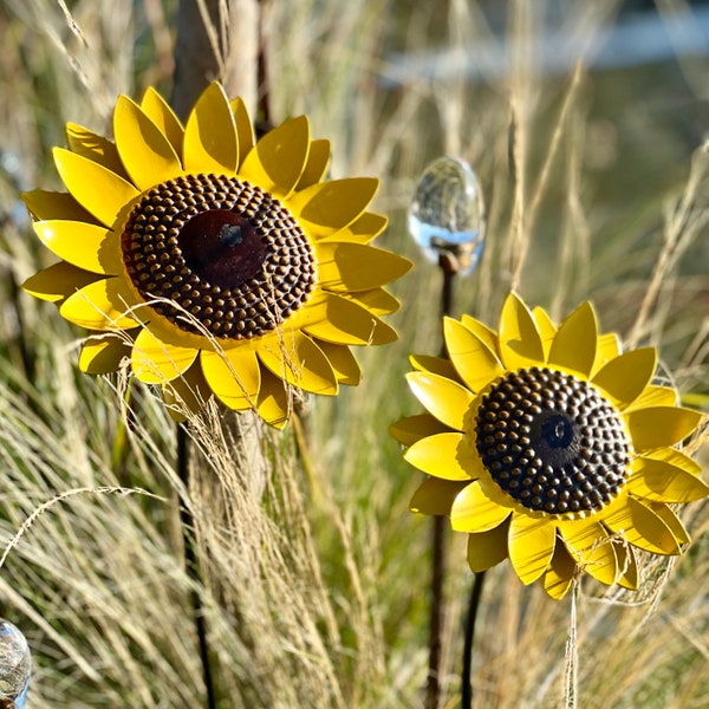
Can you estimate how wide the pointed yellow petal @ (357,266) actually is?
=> About 0.032 m
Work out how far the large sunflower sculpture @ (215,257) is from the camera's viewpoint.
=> About 0.978 m
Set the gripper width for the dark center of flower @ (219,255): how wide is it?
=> About 0.127 m
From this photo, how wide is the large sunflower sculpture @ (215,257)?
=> About 0.253 m
